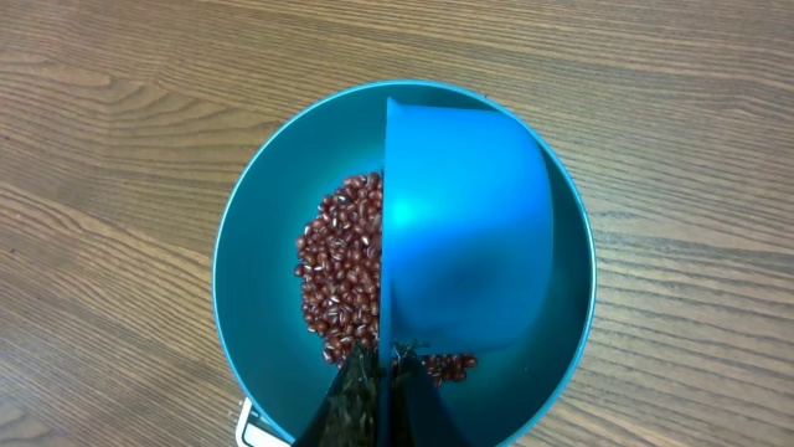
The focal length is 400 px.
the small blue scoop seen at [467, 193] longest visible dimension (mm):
71
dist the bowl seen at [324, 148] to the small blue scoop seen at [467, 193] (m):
0.126
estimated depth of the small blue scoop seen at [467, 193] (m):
0.101
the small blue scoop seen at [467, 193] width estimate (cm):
4.4
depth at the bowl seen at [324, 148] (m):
0.211
